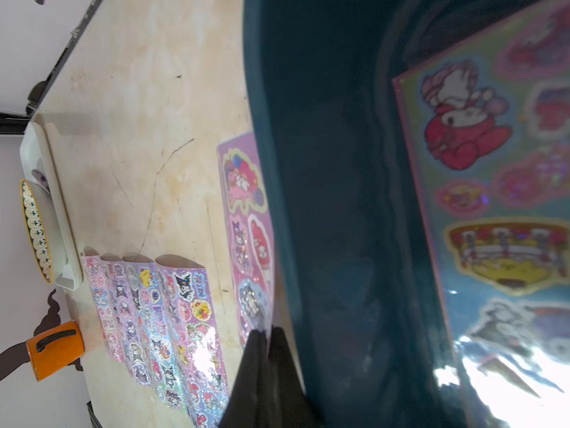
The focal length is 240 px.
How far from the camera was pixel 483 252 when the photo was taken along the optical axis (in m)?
0.097

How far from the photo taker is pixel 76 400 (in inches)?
25.15

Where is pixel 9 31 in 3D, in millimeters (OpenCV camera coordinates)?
(-372, -229, 280)

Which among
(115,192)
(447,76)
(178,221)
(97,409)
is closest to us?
(447,76)

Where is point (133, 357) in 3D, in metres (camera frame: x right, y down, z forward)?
(-0.216, 0.189, 0.325)

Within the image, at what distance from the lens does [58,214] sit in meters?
0.396

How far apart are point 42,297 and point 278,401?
0.830 m

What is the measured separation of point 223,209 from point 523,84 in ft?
0.499

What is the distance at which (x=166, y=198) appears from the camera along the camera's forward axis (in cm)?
20.8

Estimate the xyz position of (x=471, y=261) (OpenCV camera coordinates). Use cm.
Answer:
(7.1, 1.7, 10.0)

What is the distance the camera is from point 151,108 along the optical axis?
0.634ft

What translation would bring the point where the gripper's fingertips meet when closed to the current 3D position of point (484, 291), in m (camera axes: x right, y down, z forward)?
(0.084, -0.020, 0.003)

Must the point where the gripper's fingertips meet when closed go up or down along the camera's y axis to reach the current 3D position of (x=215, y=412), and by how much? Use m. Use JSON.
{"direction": "down", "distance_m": 0.124}

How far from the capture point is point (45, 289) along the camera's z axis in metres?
0.581

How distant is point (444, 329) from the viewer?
11.0 cm

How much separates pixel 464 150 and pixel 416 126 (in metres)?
0.018

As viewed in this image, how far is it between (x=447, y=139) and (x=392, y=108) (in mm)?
23

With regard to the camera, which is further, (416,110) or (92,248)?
(92,248)

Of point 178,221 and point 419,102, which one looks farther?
point 178,221

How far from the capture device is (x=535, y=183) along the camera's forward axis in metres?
0.085

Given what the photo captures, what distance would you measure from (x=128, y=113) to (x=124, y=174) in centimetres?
6.3

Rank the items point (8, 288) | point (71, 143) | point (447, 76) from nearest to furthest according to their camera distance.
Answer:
point (447, 76), point (71, 143), point (8, 288)

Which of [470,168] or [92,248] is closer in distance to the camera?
[470,168]

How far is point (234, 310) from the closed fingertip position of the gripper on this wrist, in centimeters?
9.6

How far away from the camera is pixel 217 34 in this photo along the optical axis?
0.140 meters

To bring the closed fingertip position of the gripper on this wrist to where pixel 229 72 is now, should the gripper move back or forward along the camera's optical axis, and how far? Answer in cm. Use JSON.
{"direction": "forward", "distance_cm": 4.4}

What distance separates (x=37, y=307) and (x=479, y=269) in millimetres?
879
